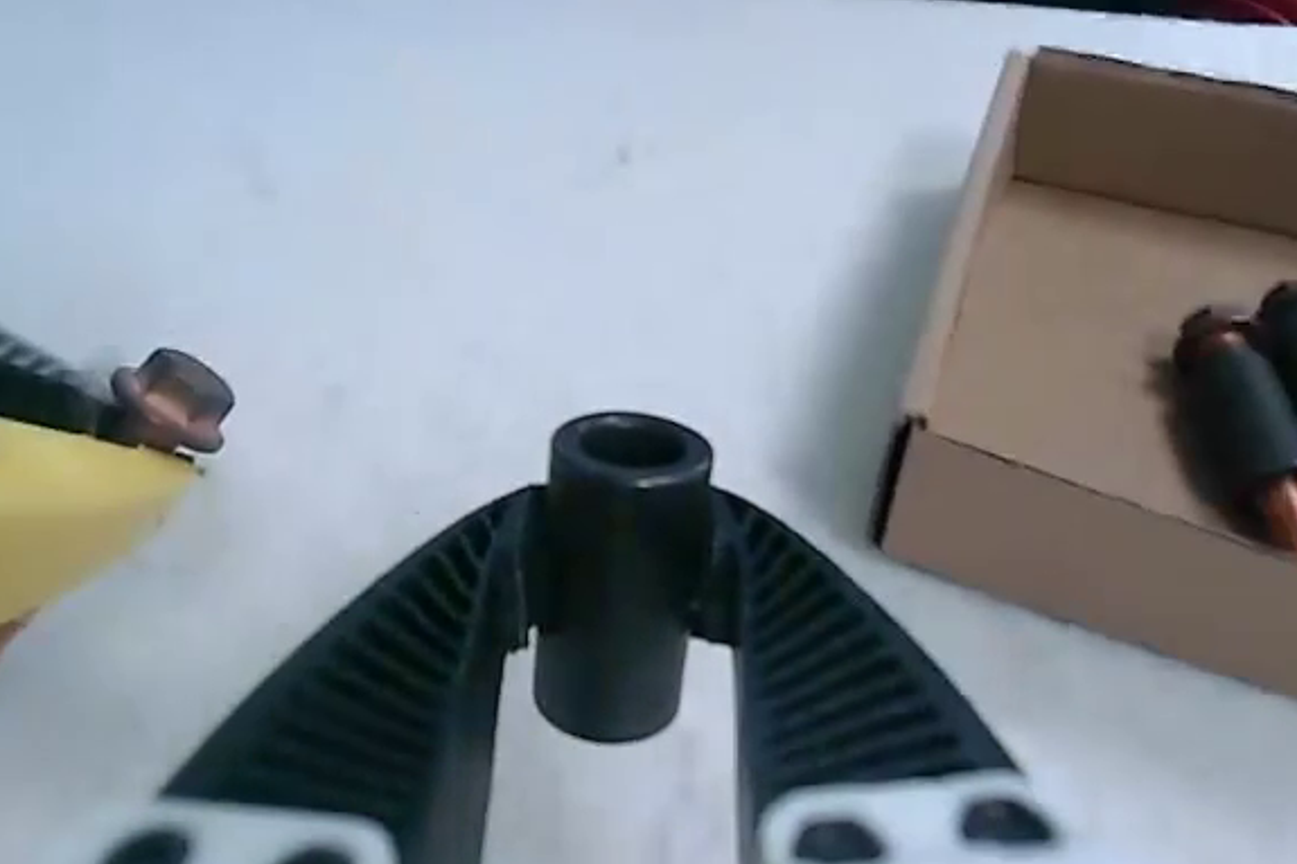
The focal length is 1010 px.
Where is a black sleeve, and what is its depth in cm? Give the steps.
Location: (623, 574)
Endpoints: (595, 740), (639, 413)
Size in the image = √((639 − 595)² + (740 − 413)²) = 330 px
True size ≈ 4.2 cm
Distance from the camera = focal length × true size ÷ size in the image = 1010 × 4.2 ÷ 330 = 12.9 cm
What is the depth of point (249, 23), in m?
0.399
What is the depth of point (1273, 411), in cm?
22.4
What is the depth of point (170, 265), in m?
0.294
